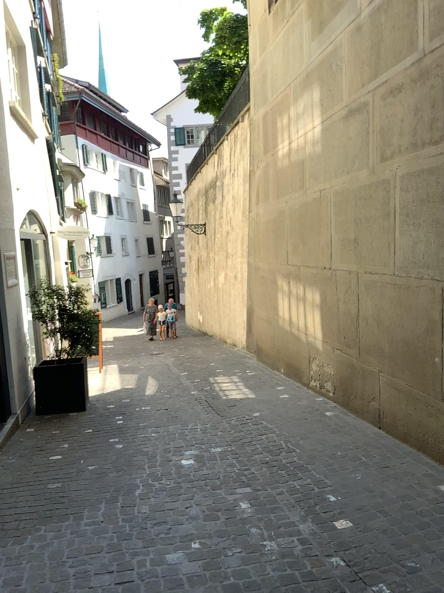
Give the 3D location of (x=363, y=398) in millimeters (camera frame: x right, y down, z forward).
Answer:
(1398, 1032, 4926)

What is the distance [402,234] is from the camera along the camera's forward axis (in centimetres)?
402

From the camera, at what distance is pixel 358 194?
477 centimetres

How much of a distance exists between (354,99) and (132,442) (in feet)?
12.9

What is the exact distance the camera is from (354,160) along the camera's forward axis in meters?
4.84

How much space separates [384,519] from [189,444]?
204 centimetres

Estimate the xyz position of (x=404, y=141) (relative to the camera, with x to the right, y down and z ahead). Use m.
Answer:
(1.44, -1.22, 3.92)

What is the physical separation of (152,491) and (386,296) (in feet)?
8.28

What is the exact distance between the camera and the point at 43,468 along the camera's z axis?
13.9 ft

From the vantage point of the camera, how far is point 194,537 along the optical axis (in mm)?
2934

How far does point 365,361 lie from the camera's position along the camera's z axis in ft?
15.9

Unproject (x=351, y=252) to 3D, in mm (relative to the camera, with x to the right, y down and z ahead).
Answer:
(1297, -425, 4980)

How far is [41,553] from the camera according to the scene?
284 centimetres

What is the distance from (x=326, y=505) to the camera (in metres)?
3.26

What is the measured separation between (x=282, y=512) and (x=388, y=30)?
3.86 meters

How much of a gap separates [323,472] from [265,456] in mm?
588

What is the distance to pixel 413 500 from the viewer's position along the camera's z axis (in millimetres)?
3195
